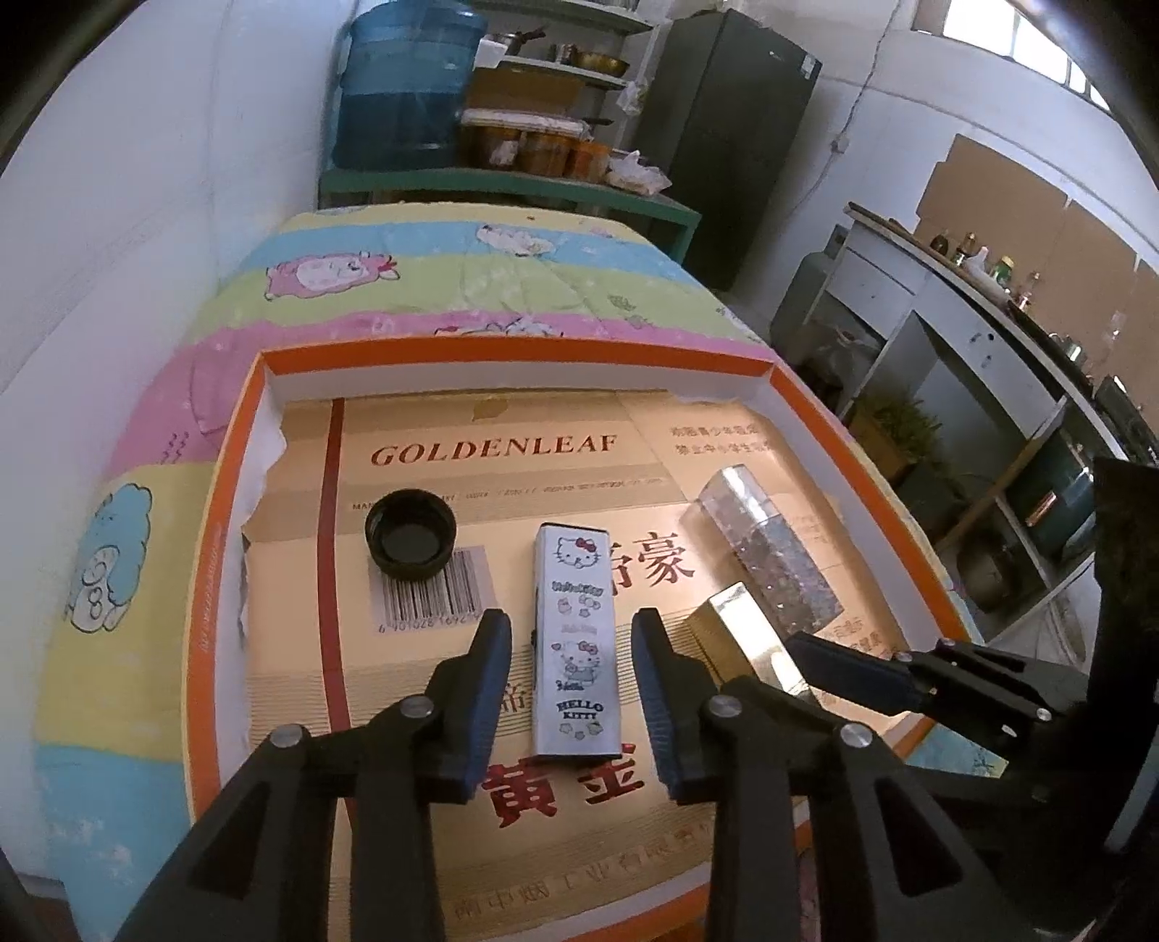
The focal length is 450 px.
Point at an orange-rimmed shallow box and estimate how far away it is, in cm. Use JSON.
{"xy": [218, 580], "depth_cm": 10.3}
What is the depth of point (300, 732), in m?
0.066
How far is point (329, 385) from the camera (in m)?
0.182
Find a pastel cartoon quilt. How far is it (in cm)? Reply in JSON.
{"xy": [435, 290], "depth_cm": 29.0}
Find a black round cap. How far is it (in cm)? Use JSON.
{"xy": [411, 535], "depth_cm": 14.2}
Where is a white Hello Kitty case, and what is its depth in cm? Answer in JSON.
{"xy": [576, 653], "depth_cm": 12.7}
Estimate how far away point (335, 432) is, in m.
0.177
